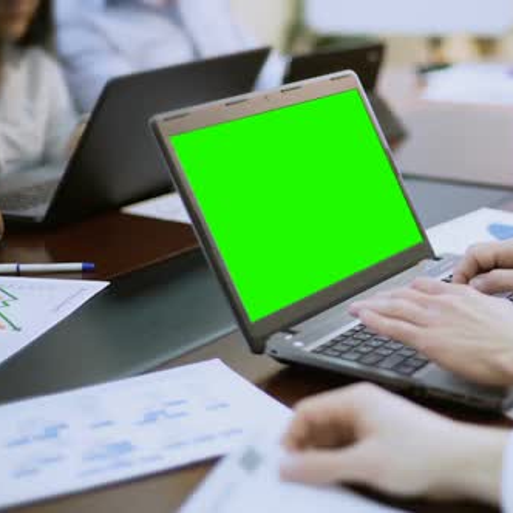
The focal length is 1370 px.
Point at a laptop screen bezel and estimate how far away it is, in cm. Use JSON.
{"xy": [204, 232], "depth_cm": 140.0}
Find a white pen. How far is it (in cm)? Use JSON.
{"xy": [31, 269], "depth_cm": 174.5}
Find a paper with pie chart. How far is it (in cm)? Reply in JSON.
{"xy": [512, 229], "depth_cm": 186.1}
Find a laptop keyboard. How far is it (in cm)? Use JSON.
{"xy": [382, 348], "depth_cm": 142.9}
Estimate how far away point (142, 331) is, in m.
1.561
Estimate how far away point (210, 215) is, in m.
1.418
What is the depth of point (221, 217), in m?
1.429
